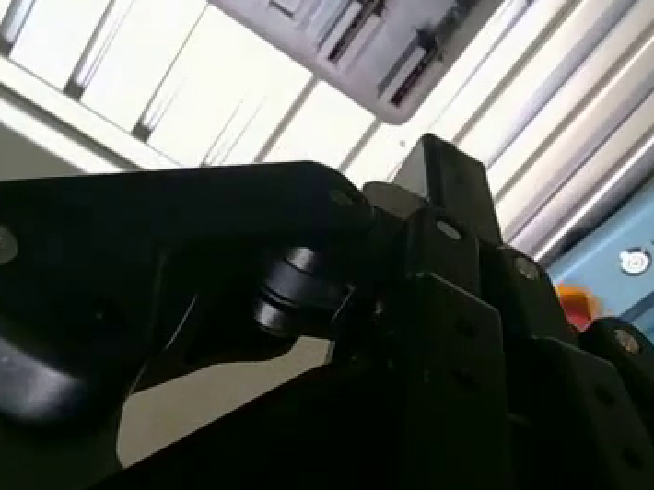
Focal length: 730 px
Which is nearer in depth, pixel (93, 59) or pixel (262, 181)?
(a) pixel (262, 181)
(b) pixel (93, 59)
(a)
Please tell me whether pixel (153, 221) or pixel (435, 118) is farther from the camera.
(a) pixel (435, 118)
(b) pixel (153, 221)
(a)
which is nearer, pixel (43, 140) or pixel (98, 334)
(a) pixel (98, 334)
(b) pixel (43, 140)
(a)
how far away is pixel (625, 363) from the camera in this shot
(a) 10 cm
(b) 7 cm
(c) 5 cm
(d) 3 cm
(a)
If you stretched a string from pixel (93, 59) straight to pixel (625, 363), how long would it be?
(a) 50 cm
(b) 34 cm
(b)
